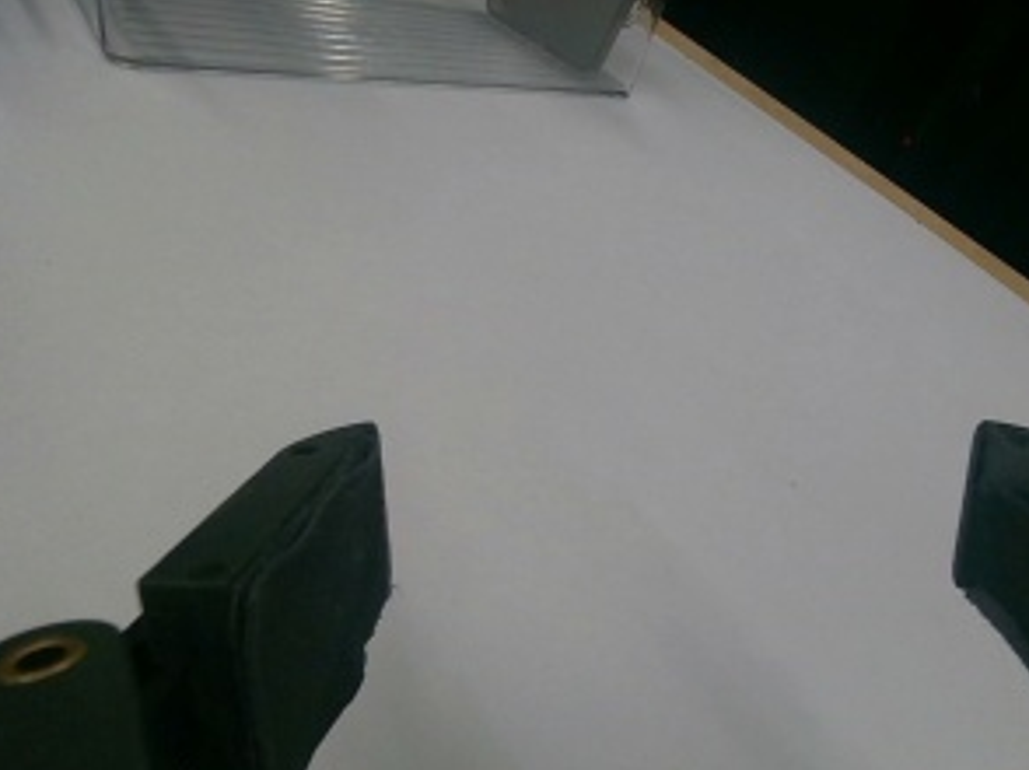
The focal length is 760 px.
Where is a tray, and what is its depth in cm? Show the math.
Location: (351, 40)
Opposite edges: (103, 47), (642, 47)
Apparent size = 642 - 103 = 539 px
Real size ~ 25.1 cm
Depth = focal length * real size / apparent size = 760 * 25.1 / 539 = 35.4 cm
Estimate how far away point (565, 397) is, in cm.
22.2
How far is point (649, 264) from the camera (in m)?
0.294
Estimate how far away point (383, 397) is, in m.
0.200
